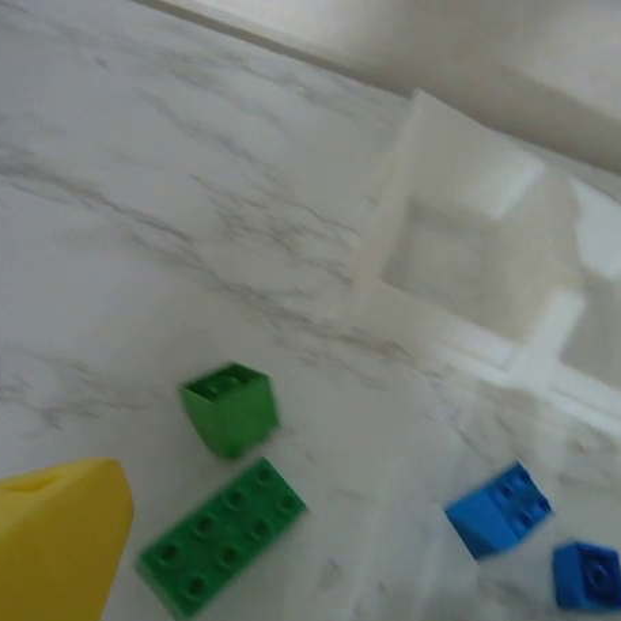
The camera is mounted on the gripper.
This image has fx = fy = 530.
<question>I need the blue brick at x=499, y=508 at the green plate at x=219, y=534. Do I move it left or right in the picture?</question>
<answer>left</answer>
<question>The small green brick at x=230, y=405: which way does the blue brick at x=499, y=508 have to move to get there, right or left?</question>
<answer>left</answer>
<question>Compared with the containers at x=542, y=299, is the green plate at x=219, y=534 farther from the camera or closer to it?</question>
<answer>closer</answer>
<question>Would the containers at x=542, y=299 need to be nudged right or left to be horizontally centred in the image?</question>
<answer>left</answer>
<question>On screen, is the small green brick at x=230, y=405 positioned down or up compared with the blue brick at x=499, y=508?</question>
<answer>up</answer>
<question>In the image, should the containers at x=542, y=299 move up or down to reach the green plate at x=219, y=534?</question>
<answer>down</answer>
